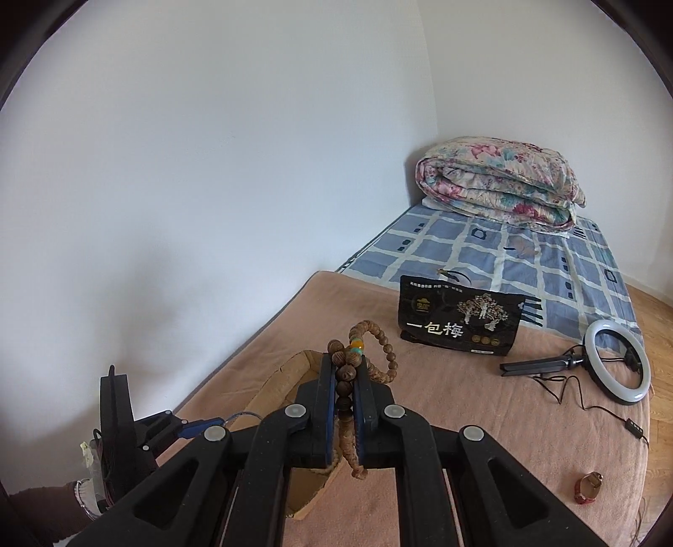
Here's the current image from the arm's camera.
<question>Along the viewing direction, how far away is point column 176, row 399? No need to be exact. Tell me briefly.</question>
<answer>Measured from the camera, point column 176, row 399 is 46 cm away.</answer>
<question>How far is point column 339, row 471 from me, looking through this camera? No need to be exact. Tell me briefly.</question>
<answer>Along the camera's viewing axis, point column 339, row 471 is 33 cm out.</answer>
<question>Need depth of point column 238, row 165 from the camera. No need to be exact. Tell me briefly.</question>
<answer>In this image, the depth of point column 238, row 165 is roughly 44 cm.</answer>
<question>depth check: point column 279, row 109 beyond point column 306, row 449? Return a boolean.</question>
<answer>true</answer>
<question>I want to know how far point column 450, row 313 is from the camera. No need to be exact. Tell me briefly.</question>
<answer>The camera sees point column 450, row 313 at a depth of 44 cm.</answer>
